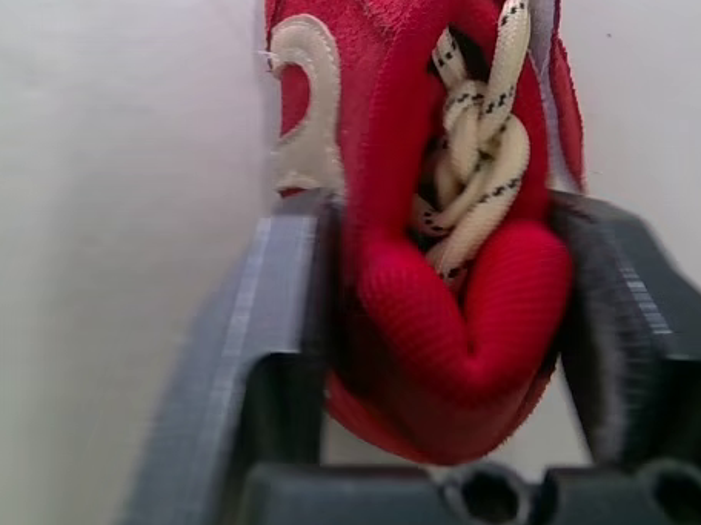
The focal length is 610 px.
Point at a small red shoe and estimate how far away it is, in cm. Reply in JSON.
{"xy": [418, 54], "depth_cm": 8.9}
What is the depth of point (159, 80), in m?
0.137
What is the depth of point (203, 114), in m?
0.135
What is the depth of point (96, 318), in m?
0.112
